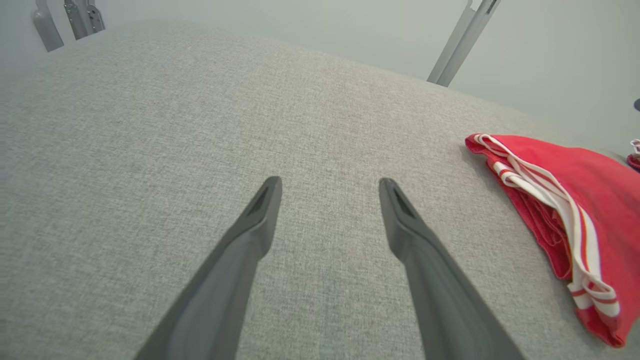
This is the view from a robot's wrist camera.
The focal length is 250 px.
(1) I wonder if the spot at (249,226) is further away from the camera than the spot at (488,231). (Y/N)
Solution: N
(2) I wonder if the spot at (263,204) is further away from the camera than the spot at (81,43). (Y/N)
Solution: N
(3) Next, the distance between the spot at (488,231) and the spot at (60,67). I need it in centimetres. Digits only.
Solution: 42.1
(4) Distance from the spot at (249,226) to the spot at (156,82) (centimetres)? Digits only.
Solution: 22.7
